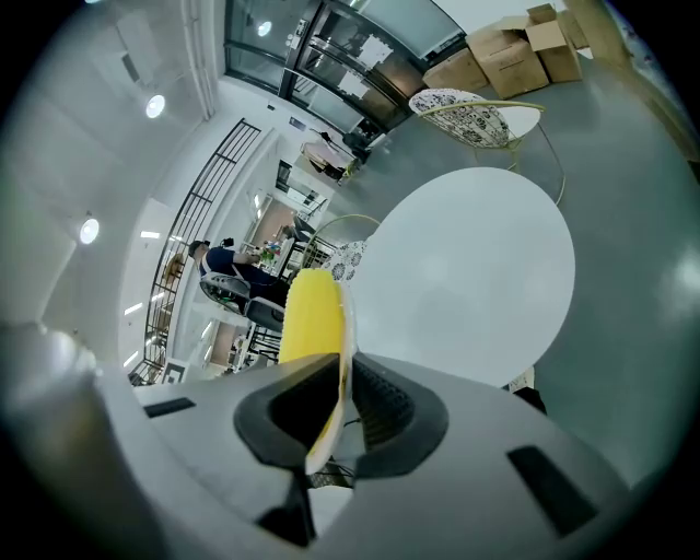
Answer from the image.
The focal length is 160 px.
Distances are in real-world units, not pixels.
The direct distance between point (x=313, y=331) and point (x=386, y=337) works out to 10.3 inches.
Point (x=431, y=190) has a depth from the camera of 15.0 inches.
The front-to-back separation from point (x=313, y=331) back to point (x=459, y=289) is 5.3 inches.
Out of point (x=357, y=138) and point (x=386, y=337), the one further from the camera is point (x=357, y=138).
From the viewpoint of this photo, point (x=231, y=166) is 133.7 inches away.
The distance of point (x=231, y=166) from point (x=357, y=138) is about 132.7 inches.
